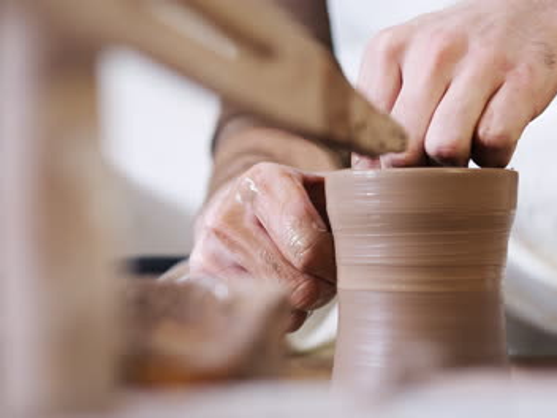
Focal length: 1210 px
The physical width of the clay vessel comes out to 0.09 m.
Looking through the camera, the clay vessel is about 0.62 m away.
